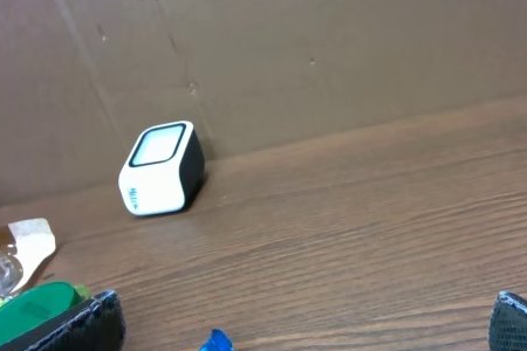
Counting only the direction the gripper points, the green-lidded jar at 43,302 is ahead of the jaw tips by 13.3 cm.
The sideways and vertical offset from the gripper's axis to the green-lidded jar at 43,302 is 18.8 cm to the left and 12.5 cm down.
